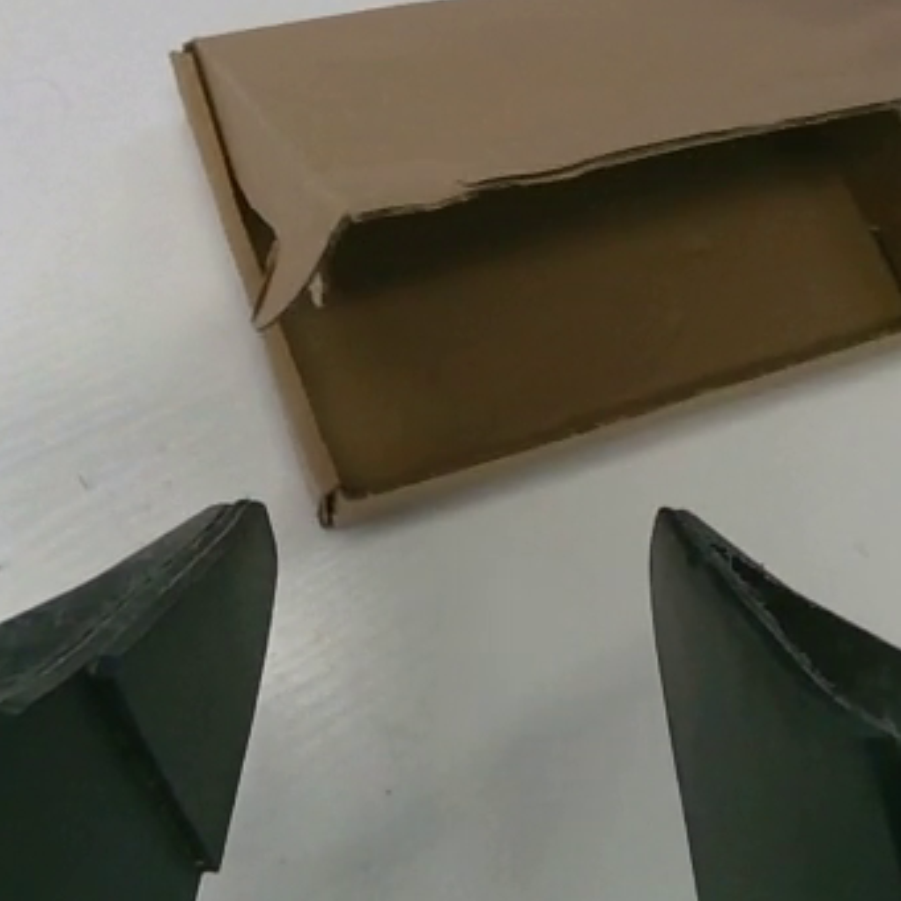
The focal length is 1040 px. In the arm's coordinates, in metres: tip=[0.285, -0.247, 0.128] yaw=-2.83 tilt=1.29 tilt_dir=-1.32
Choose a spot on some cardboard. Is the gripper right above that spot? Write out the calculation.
Cardboard: pixel (540, 215)
Spot straight below the gripper: (383, 656)
Offset right in the image: about 0.040 m
Offset up in the image: about 0.132 m
Image right, in the arm's axes = (cos(yaw), sin(yaw)) = (cos(-2.83), sin(-2.83)) = (-0.952, -0.307)
Image up, in the arm's axes = (-sin(yaw), cos(yaw)) = (0.307, -0.952)
Move = offset right * image right + offset up * image up = 0.040 * (-0.952, -0.307) + 0.132 * (0.307, -0.952) = (0.002, -0.138) m
Goal = tip + move = (0.285, -0.247) + (0.002, -0.138) = (0.287, -0.385) m
Length of the move = sqrt(0.002^2 + (-0.138)^2) = 0.138 m
Lined up (within 0.02 m)? 0.138 >= 0.02, so no
